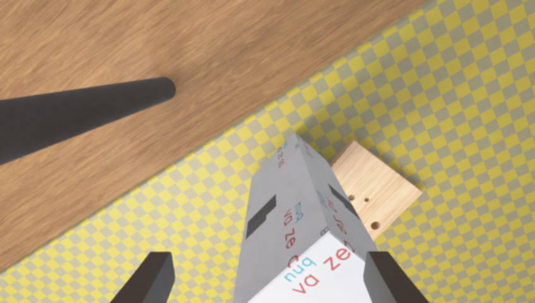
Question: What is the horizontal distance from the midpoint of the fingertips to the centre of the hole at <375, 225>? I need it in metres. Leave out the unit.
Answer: 0.186

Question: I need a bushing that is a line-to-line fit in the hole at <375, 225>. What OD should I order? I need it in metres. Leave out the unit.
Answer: 0.012

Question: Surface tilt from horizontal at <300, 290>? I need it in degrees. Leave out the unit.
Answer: 0

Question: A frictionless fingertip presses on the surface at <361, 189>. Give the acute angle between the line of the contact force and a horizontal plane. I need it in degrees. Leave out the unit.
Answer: 90

